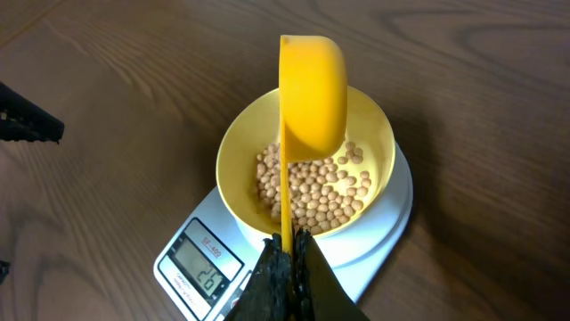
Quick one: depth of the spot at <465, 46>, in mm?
The spot at <465, 46> sits about 300 millimetres away.

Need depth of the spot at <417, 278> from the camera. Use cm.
Its depth is about 21.0 centimetres.

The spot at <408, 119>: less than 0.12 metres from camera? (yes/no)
no

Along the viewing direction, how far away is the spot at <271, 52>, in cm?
Roughly 37.9 centimetres from the viewpoint.

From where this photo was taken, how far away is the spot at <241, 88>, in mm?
The depth is 359 millimetres.

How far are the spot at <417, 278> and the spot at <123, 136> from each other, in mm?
Just about 367 millimetres.

